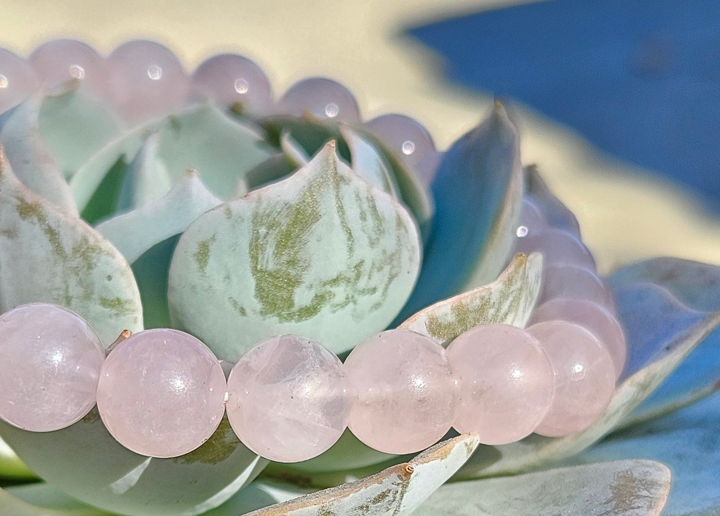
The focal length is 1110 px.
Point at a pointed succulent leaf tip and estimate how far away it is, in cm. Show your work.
Location: (296, 263)
Edge pixels: (168, 297), (417, 231)
Apparent span = sqrt((417 - 168)^2 + (297 - 231)^2) = 258 px
Physical span: about 1.8 cm
Depth = focal length * physical span / apparent span = 1110 * 1.8 / 258 = 7.7 cm
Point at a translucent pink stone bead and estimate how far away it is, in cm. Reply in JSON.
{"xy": [160, 393], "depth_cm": 6.9}
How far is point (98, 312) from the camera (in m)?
0.076
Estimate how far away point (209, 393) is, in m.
0.070
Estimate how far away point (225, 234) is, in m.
0.074
